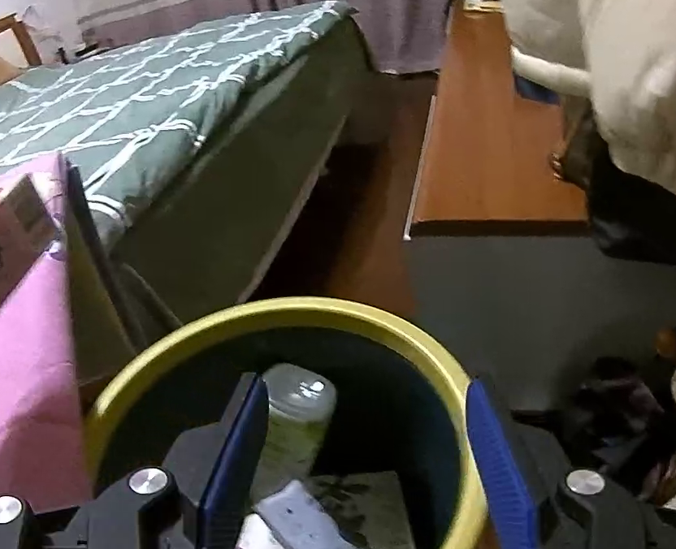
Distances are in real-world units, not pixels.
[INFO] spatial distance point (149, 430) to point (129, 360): 39 centimeters.
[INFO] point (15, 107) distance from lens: 189 centimeters.
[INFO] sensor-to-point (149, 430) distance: 30 centimeters.
